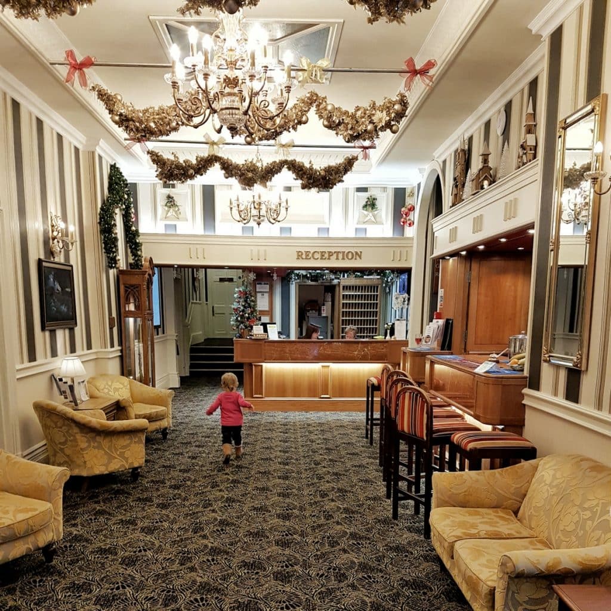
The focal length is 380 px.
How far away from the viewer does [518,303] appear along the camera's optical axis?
470 centimetres

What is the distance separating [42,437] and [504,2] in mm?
5688

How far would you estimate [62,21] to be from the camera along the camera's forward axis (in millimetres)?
3406

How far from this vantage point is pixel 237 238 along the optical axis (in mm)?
6922

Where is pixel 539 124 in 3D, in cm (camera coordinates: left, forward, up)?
(-195, 317, 150)

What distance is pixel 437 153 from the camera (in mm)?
5391

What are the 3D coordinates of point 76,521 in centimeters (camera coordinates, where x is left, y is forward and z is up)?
(190, 315, -179)

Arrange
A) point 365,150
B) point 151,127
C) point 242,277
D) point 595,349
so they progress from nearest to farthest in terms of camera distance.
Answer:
1. point 595,349
2. point 151,127
3. point 365,150
4. point 242,277

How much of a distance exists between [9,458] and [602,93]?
15.3 ft

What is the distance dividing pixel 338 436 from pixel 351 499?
1.70 metres

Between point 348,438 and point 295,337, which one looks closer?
point 348,438

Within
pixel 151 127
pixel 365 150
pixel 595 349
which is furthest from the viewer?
pixel 365 150

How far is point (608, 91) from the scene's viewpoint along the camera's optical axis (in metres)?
2.28

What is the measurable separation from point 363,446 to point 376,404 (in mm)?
2049

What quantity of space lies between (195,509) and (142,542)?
1.74ft

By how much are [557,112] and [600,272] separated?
4.17 feet

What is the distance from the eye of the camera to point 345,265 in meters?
7.04

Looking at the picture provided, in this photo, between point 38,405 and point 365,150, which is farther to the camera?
point 365,150

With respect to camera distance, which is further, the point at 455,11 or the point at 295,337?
the point at 295,337

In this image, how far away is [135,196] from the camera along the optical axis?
688 cm

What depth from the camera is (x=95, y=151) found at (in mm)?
5211

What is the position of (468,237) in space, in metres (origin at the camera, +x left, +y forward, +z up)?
(-1.86, 4.36, 0.78)

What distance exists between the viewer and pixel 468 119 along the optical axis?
14.3 ft
